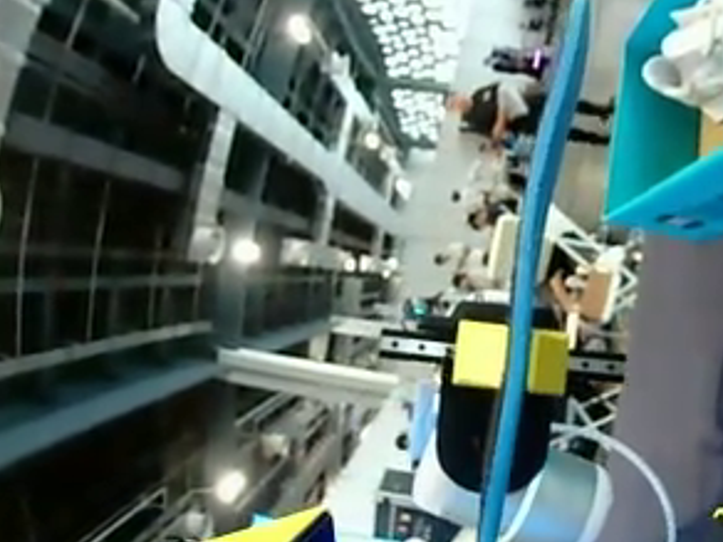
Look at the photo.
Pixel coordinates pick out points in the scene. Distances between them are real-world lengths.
Euclidean distance point (132, 164) to point (172, 21) ... 1.49 m.
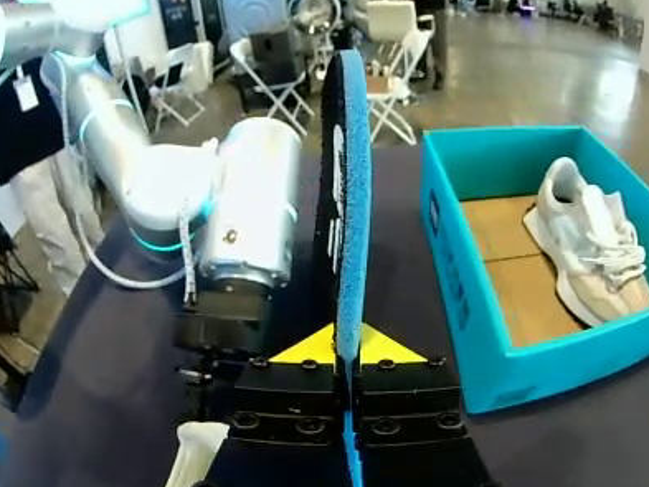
Euclidean distance point (294, 192) to point (458, 99) ... 3.06 m.
